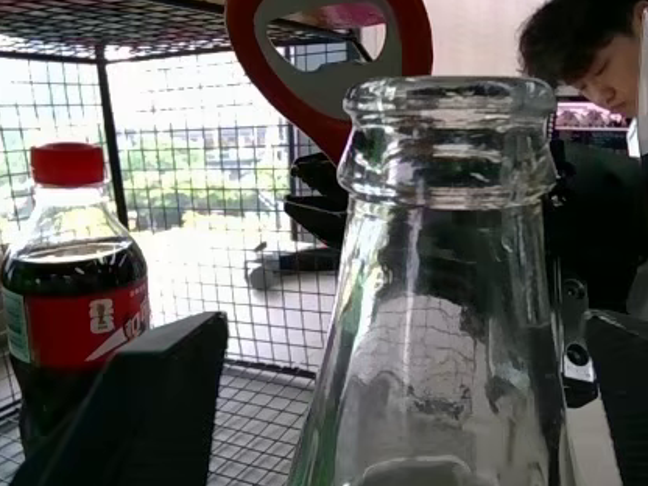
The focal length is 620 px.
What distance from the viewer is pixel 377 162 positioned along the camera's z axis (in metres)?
0.09

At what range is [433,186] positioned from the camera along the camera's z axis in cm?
8.8

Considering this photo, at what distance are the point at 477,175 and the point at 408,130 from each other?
0.038ft

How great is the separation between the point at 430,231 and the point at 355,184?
0.046 feet

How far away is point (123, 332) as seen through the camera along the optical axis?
271 millimetres

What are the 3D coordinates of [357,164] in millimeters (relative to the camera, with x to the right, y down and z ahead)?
(5, -12, 96)

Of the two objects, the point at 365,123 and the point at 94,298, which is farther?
the point at 94,298

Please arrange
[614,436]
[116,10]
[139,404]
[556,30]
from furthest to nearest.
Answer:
[556,30]
[116,10]
[614,436]
[139,404]

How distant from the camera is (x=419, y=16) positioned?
12.6 cm

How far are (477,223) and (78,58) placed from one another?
372mm

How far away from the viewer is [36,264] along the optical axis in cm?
25.6

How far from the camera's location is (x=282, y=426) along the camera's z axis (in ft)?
1.08

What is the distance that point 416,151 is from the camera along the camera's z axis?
0.291ft

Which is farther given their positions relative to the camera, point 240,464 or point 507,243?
point 240,464

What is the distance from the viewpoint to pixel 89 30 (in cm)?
30.8

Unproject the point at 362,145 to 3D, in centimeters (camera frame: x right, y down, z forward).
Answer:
(0.6, -1.5, 9.5)

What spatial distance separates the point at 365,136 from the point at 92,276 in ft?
0.64
